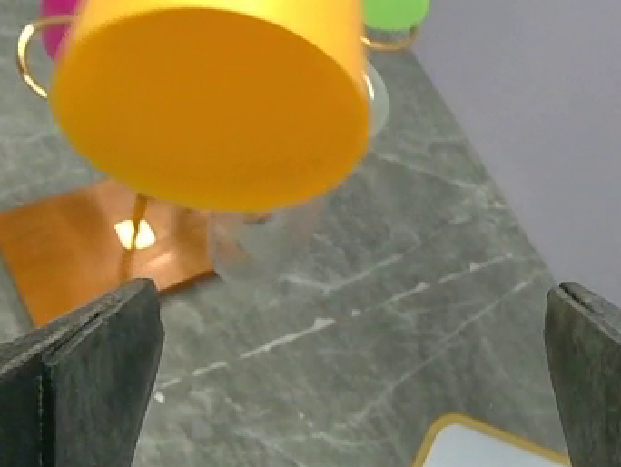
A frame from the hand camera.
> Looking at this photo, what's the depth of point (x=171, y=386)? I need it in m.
0.617 metres.
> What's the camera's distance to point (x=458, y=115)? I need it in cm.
86.8 centimetres.
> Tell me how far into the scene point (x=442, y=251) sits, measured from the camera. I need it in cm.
76.6 centimetres.
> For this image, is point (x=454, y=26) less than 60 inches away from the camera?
Yes.
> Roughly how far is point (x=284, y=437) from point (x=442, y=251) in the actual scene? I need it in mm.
268 millimetres.
